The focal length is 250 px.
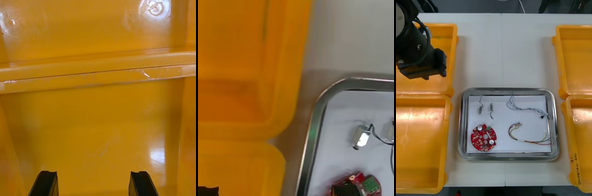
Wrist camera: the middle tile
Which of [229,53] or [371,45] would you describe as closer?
[229,53]

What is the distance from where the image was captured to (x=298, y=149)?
0.289 meters

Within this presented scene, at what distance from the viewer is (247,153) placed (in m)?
0.195

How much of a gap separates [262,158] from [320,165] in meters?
0.123

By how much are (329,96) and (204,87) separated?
0.114 meters

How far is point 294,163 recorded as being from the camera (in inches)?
11.68

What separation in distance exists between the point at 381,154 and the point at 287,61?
20.8 cm

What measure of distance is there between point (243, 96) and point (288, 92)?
0.057 meters

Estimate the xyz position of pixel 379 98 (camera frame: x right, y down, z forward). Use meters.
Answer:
(0.090, 0.000, 0.277)

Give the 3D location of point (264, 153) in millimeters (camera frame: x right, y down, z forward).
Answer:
(-25, 44, 199)

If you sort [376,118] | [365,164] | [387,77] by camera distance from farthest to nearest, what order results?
[365,164] > [376,118] > [387,77]

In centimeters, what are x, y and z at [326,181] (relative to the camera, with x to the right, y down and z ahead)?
(3.8, 10.4, 32.0)

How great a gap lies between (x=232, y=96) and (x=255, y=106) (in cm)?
2.6

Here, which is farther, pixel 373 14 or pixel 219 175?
pixel 219 175

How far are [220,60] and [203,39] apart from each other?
0.077 ft

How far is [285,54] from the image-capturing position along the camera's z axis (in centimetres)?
16.6

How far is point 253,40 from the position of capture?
0.219m

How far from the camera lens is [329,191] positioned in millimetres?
329

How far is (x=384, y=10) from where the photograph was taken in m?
0.234

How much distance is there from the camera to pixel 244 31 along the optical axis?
21.4cm

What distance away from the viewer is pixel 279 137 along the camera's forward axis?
276 mm

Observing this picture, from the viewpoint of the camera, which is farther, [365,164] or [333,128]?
[365,164]

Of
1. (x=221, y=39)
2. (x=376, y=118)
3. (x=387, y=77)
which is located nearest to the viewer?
(x=221, y=39)
